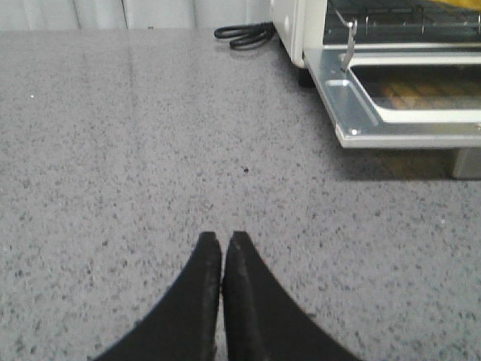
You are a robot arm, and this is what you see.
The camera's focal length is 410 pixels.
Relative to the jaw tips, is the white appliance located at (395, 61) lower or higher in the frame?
higher
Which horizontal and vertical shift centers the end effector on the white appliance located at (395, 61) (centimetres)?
right: 14.9 centimetres; up: 1.6 centimetres
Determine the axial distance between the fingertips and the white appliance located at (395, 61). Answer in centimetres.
25.1 centimetres
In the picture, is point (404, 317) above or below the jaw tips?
below
